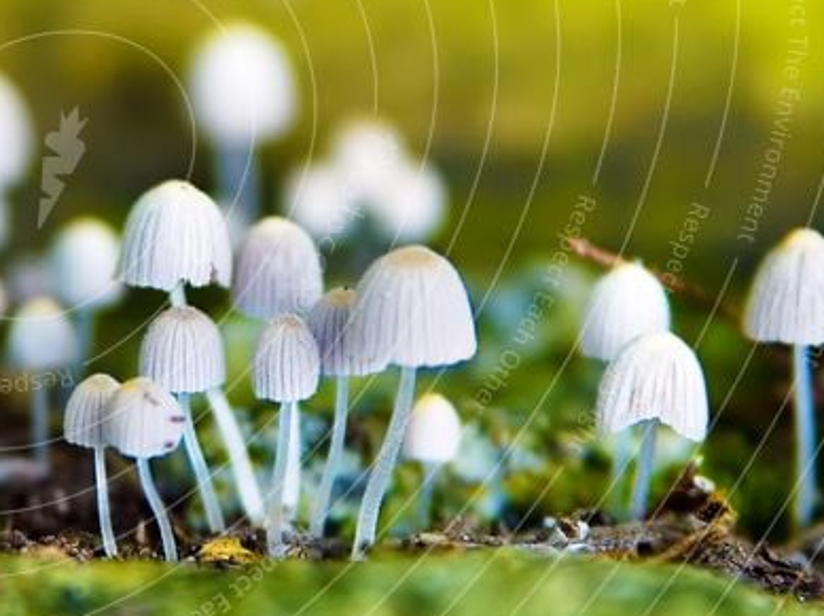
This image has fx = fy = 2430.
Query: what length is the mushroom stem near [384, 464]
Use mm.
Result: 19 mm
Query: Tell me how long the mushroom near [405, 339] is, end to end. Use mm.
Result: 28 mm
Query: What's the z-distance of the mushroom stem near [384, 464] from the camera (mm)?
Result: 231 mm
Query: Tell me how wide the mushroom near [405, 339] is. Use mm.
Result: 12 mm
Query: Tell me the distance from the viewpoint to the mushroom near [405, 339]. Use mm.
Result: 218 mm
